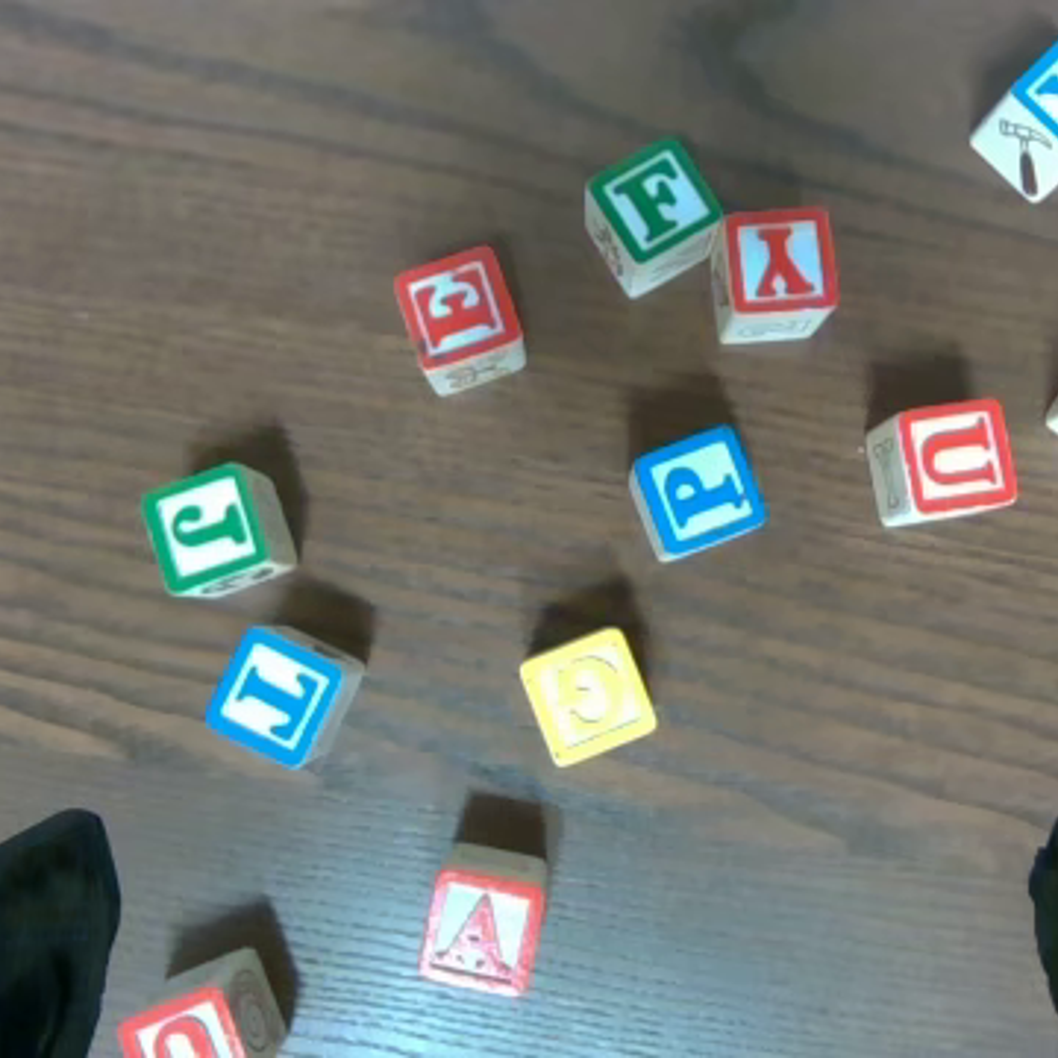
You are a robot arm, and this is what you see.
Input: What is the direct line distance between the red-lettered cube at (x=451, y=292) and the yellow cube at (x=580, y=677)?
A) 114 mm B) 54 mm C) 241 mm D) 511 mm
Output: A
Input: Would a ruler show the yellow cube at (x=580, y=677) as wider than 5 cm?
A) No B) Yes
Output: A
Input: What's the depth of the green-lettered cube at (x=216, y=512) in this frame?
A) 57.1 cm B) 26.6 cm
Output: B
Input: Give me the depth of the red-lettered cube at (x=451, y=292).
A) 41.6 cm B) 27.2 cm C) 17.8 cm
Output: B
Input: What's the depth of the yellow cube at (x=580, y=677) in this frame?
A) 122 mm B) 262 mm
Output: B
